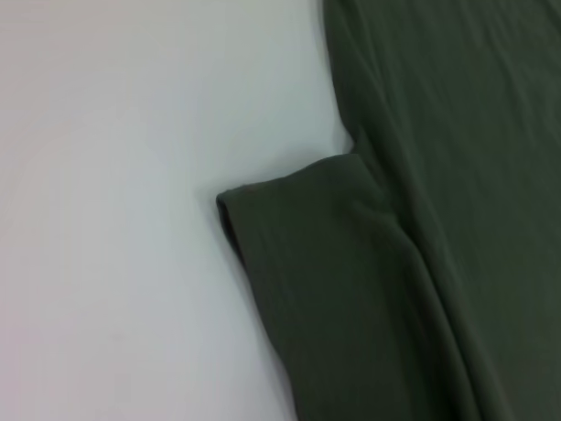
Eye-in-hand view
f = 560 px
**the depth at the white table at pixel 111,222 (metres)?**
The depth is 0.195 metres.

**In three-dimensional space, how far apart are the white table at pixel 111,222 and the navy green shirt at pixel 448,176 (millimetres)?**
Roughly 193 millimetres.

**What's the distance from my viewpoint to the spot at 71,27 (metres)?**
Looks like 0.225 metres.

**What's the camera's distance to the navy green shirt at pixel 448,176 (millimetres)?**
311 millimetres from the camera.

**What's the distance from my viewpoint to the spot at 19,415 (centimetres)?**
15.5 centimetres.

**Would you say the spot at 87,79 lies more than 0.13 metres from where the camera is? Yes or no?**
yes

